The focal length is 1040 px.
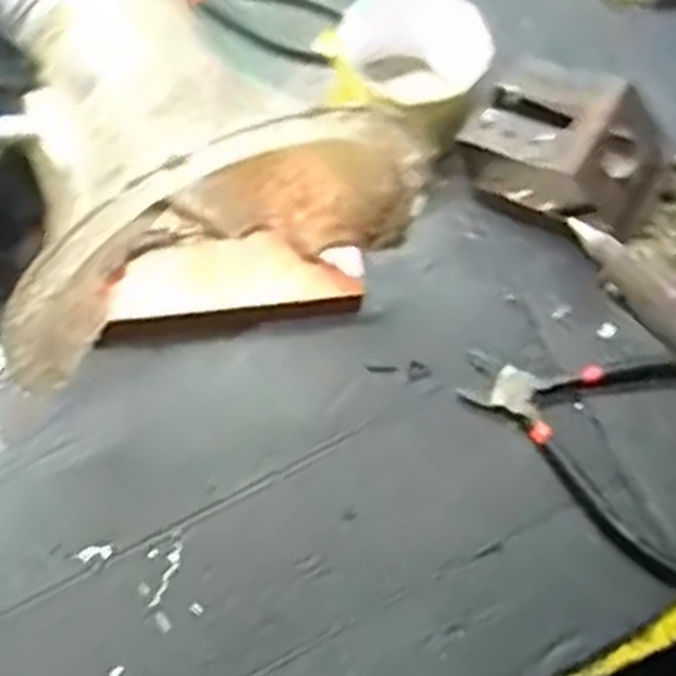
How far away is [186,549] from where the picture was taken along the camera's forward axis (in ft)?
1.72

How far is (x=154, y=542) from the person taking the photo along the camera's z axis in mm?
524

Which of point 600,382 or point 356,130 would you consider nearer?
point 356,130

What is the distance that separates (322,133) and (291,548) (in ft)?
0.71

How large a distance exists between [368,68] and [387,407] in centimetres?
22.2

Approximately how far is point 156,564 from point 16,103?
0.24 m

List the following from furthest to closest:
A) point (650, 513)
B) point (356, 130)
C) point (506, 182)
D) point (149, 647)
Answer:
point (506, 182)
point (650, 513)
point (149, 647)
point (356, 130)

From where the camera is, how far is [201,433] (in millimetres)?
546

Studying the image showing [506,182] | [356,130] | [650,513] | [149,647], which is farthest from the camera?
[506,182]

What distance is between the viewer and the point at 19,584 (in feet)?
1.68

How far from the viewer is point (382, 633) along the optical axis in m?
0.52

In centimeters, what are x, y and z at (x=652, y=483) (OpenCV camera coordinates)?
(16.4, 7.5, 56.9)

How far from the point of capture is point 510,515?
0.55 m

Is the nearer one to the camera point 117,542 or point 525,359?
point 117,542

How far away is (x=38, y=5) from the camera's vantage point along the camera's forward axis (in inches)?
19.93

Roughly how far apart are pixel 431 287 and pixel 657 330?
257mm

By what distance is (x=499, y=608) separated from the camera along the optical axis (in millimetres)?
530

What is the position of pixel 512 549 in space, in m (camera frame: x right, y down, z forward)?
(0.087, 0.106, 0.542)

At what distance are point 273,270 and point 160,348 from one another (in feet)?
0.24

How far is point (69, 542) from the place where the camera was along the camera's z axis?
522mm

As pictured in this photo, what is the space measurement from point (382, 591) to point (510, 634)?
64 millimetres

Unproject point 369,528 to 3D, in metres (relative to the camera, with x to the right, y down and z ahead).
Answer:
(0.015, 0.096, 0.540)
